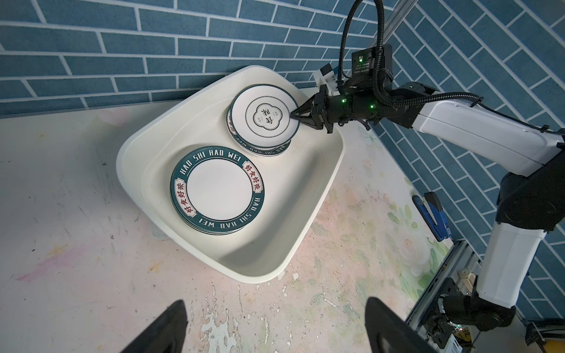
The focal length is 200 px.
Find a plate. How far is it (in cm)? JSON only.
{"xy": [216, 180], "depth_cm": 41.2}
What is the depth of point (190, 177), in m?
0.39
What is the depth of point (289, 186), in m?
0.51
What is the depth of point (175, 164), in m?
0.41
